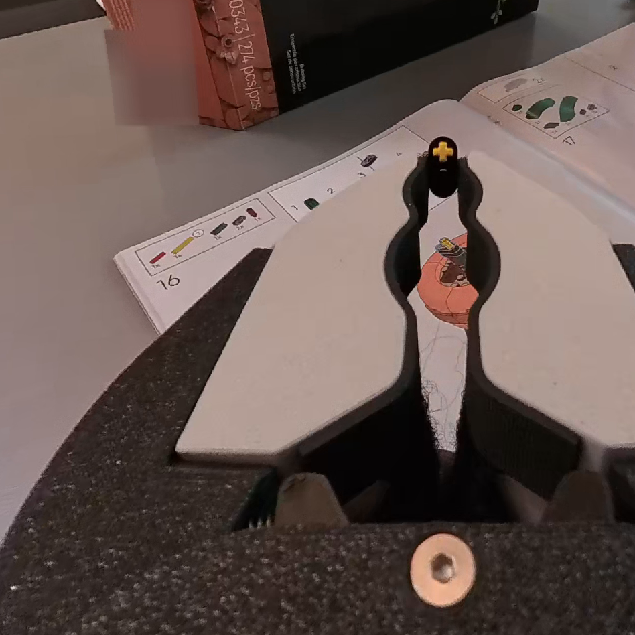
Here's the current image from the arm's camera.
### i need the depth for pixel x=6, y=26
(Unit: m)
Around 0.393 metres.

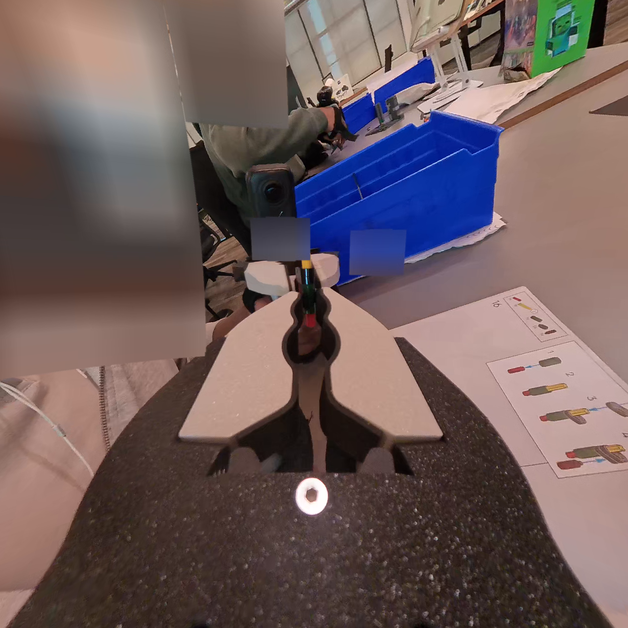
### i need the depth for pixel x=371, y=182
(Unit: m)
Around 0.461 metres.

